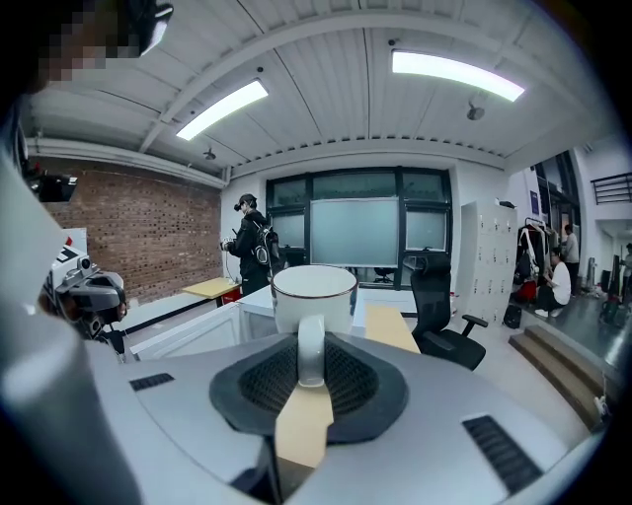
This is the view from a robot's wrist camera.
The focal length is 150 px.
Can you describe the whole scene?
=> A gripper is holding a white mug by its handle in a large indoor workspace with a white ceiling and bright lights. Behind it are a black office chair, white lockers, a brick wall and a person in dark clothes wearing a backpack. More people and a rack of clothes can be seen on the right.
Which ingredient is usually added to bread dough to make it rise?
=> Yeast
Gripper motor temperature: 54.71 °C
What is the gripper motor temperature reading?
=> 54.71 °C
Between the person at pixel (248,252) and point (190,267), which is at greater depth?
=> Point (190,267)
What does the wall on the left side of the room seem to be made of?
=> It seems to be made of brown bricks.
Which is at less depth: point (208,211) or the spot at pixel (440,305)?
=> The spot at pixel (440,305)
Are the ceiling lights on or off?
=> They are on.
